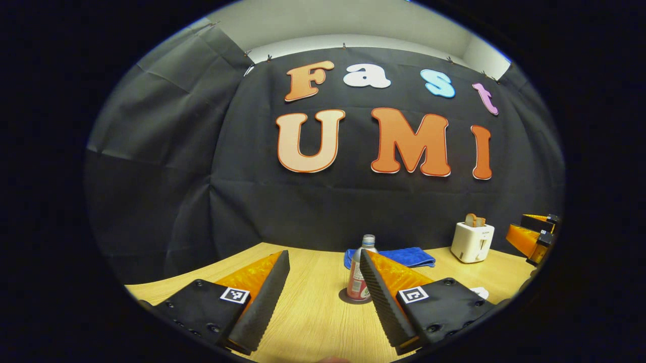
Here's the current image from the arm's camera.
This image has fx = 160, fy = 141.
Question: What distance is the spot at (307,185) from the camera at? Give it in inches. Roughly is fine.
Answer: 25

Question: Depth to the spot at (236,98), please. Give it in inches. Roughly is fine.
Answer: 27

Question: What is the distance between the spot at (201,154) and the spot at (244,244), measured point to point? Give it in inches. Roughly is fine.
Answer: 21

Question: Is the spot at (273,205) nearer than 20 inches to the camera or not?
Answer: no

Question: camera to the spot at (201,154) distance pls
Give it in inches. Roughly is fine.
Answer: 23

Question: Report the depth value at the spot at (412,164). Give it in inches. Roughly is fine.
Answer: 23

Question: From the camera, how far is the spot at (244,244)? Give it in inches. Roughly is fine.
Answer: 25

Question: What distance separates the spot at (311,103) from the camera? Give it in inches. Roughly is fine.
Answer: 26

